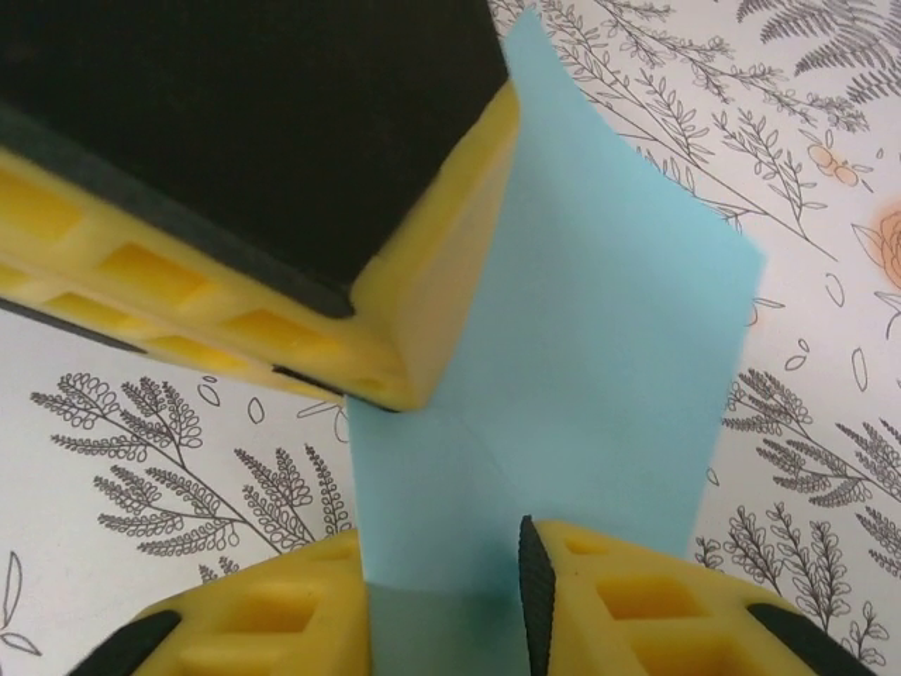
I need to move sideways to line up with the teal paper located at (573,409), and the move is 2.5 centimetres to the right.
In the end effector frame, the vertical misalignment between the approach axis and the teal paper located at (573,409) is 0.8 centimetres up.
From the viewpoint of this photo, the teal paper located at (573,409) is 11.8 centimetres away.
